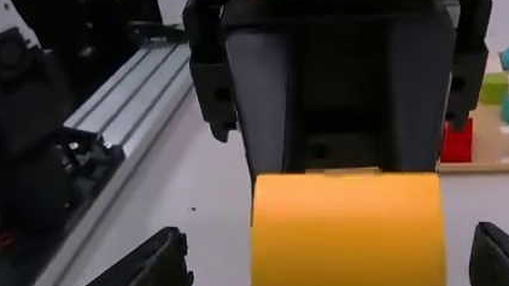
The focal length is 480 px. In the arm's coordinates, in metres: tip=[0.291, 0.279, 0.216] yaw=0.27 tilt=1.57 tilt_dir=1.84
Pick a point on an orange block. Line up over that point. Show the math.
Orange block: pixel (350, 231)
Where the gripper would land: (329, 251)
Gap right in the picture ≈ 0.004 m
Gap up in the picture ≈ -0.012 m (measured parallel to the ground, though from here the point appears above the landing spot)
Picture right, in the arm's axes = (cos(yaw), sin(yaw)) = (cos(0.27), sin(0.27)) = (0.964, 0.267)
Picture up, in the arm's axes = (-sin(yaw), cos(yaw)) = (-0.267, 0.964)
Move = gap right · picture right + gap up · picture up = 0.004 · (0.964, 0.267) + (-0.012) · (-0.267, 0.964) = (0.007, -0.011) m
Goal = tip + move = (0.291, 0.279) + (0.007, -0.011) = (0.298, 0.268) m
Length of the move = √(0.007² + (-0.011)²) = 0.013 m
Already lined up (within 0.02 m)? 0.013 < 0.02, so yes
